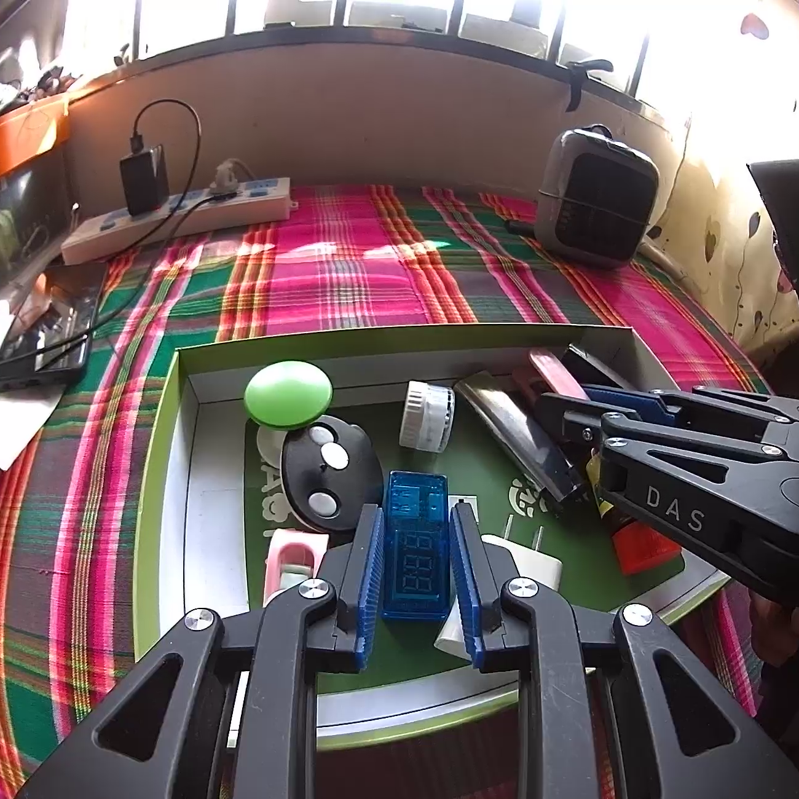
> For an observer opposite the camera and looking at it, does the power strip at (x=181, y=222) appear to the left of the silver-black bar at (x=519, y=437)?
No.
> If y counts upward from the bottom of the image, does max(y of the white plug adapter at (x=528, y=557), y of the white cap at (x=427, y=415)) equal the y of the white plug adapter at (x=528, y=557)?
No.
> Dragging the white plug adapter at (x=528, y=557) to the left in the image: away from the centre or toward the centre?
Toward the centre.
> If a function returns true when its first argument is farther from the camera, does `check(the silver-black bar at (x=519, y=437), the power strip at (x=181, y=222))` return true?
No.
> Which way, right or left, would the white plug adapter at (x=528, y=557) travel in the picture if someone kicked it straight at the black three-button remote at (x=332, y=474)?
Left.
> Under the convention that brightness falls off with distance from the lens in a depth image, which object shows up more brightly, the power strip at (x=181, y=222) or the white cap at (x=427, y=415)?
The white cap.
